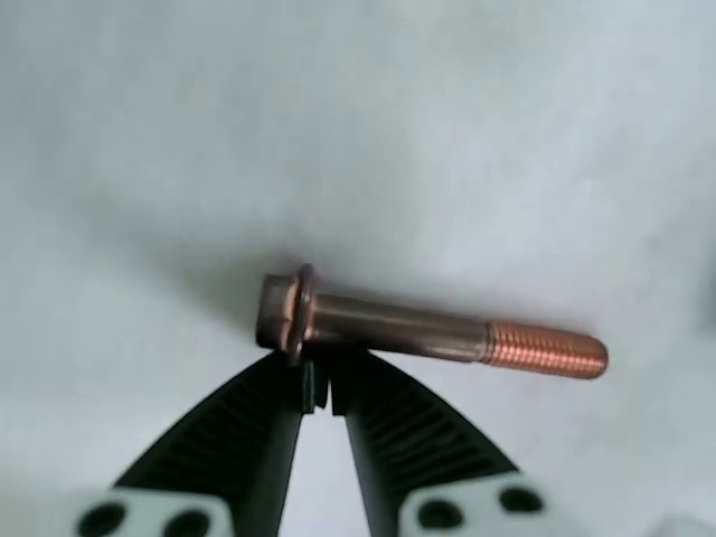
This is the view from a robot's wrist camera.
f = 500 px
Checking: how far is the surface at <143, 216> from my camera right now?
11.6 cm
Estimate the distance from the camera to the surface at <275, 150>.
10.7 cm
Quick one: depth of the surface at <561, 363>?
12.2 cm
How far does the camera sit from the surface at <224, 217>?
11.5 cm
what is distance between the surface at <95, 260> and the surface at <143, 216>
1.8 cm
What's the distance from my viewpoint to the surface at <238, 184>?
11.1 cm
